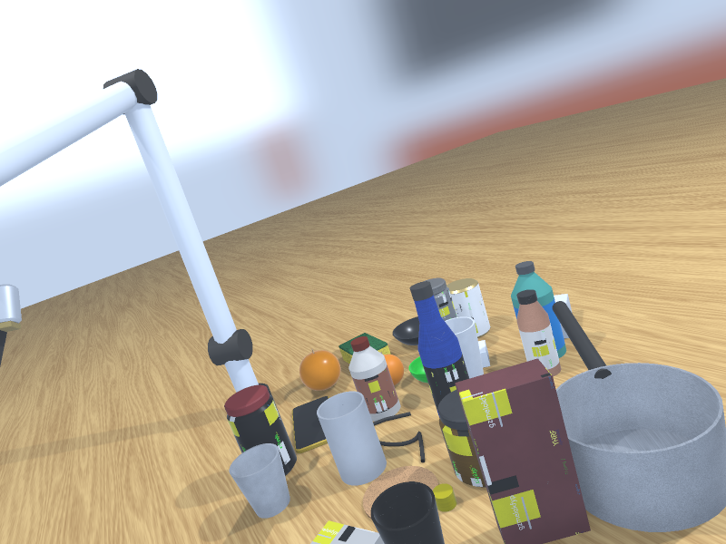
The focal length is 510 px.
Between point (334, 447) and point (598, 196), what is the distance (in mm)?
1525

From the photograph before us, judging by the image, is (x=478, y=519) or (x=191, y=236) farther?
(x=191, y=236)

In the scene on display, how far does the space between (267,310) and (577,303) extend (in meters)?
1.058

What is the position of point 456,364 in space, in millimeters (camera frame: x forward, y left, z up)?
(727, -133, -132)

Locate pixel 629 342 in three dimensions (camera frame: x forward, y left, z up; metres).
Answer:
(0.852, -0.443, -0.117)

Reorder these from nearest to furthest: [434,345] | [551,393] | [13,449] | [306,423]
1. [551,393]
2. [434,345]
3. [306,423]
4. [13,449]

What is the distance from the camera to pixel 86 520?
0.852 metres

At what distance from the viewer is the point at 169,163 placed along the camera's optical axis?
0.945 m

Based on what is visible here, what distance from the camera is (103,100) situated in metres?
0.818

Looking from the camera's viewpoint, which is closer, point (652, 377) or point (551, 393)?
point (551, 393)

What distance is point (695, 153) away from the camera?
6.560 ft

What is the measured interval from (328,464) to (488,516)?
27.9 centimetres

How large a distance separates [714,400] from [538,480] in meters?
0.206

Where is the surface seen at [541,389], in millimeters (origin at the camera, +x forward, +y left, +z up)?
(489, -170, -112)

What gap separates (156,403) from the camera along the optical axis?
125.9 centimetres

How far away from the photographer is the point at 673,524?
49.8cm

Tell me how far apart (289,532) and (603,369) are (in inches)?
17.77

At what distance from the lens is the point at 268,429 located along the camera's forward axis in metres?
0.771

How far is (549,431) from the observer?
1.641 ft

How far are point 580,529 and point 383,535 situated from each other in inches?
8.24

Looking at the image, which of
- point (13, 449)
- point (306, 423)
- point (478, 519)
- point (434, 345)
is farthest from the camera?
point (13, 449)

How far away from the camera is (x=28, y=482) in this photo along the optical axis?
3.481 ft

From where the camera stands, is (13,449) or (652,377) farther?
(13,449)
